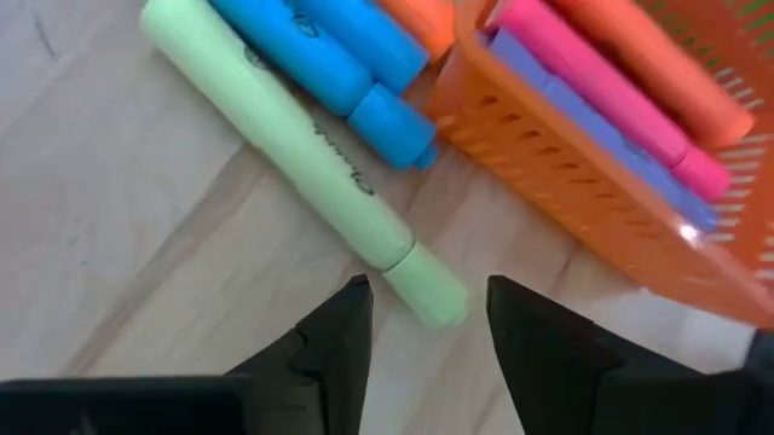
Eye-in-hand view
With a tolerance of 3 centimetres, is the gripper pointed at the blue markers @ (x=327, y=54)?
No
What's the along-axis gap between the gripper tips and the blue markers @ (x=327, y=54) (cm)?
The forward distance from the fingertips along the tool axis to the blue markers @ (x=327, y=54) is 2.3 centimetres.
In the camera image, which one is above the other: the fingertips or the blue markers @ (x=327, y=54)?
In the camera image, the blue markers @ (x=327, y=54) is above the fingertips.
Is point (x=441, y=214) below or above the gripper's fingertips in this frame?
Point (x=441, y=214) appears above the gripper's fingertips in the frame.
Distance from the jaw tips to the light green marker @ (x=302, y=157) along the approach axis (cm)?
Along the gripper's pointing direction, the light green marker @ (x=302, y=157) lies ahead of the fingertips by 1.3 centimetres.
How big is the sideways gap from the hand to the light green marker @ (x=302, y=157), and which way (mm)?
Compared with the fingertips, the light green marker @ (x=302, y=157) sits off to the side by 35 millimetres left.
